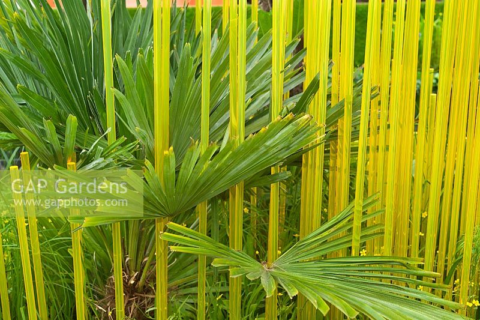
From the camera, how far is the palm leaf segment near column 332, row 272, in cm? Round it.
180
